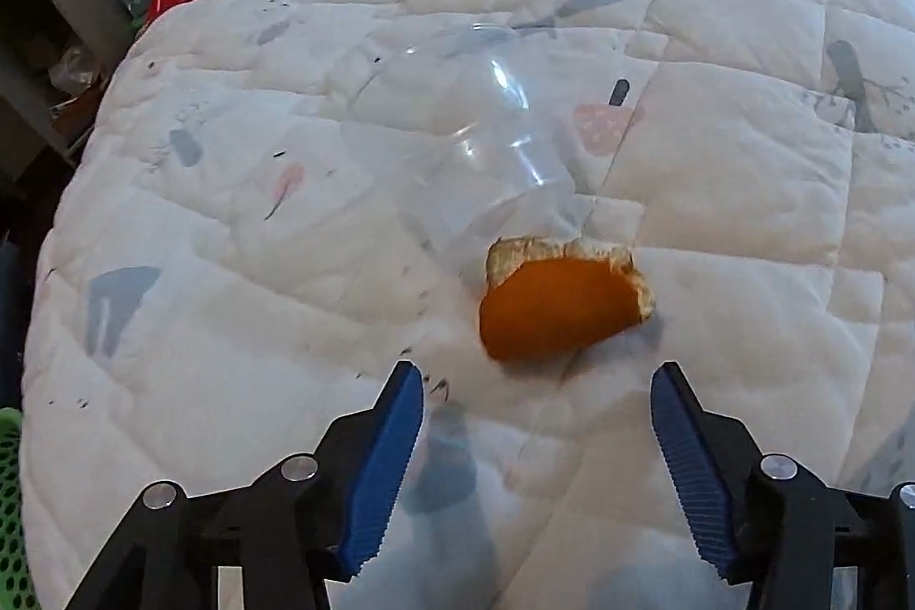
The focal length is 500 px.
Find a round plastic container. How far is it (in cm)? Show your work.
Location: (449, 128)
Endpoints: (380, 183), (545, 110)
Span in the image = √((545 − 380)² + (183 − 110)²) = 180 px
Actual span ≈ 6.7 cm
Depth = focal length × actual span ÷ span in the image = 500 × 6.7 ÷ 180 = 18.6 cm
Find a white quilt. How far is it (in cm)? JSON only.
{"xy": [899, 216], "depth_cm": 12.4}
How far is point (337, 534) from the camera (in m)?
0.06
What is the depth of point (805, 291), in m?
0.12
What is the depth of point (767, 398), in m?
0.11
